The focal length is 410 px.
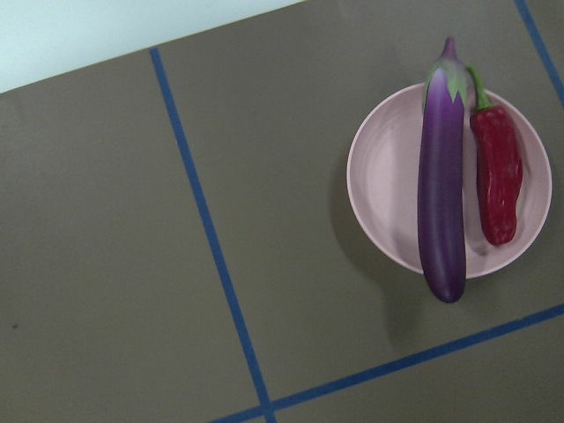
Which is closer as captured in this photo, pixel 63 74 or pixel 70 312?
pixel 70 312

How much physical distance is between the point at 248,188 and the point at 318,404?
0.225 m

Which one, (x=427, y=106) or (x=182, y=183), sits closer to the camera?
(x=427, y=106)

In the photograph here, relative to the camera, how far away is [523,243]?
38.8 cm

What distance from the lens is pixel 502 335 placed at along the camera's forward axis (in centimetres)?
40.5

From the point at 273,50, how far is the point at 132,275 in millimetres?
276

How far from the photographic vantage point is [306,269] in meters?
0.411

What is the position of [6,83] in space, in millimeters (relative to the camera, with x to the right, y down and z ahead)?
(-293, -139, 433)

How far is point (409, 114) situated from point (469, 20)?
129 mm

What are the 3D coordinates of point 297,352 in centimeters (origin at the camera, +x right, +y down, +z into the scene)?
(1.5, 13.7, 40.3)

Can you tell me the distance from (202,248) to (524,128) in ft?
1.126

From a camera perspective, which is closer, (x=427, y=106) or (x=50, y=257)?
(x=427, y=106)

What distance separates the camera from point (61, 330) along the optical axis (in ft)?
1.328

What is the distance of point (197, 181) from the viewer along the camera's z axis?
0.421 m

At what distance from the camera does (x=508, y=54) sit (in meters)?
0.436

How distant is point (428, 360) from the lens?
0.402 meters

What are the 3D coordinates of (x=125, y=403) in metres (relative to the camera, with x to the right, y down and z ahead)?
(-0.152, 0.185, 0.398)

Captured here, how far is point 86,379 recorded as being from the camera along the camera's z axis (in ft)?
1.313

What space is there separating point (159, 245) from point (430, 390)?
0.304 metres

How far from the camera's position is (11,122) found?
427 mm

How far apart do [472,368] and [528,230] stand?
5.73 inches
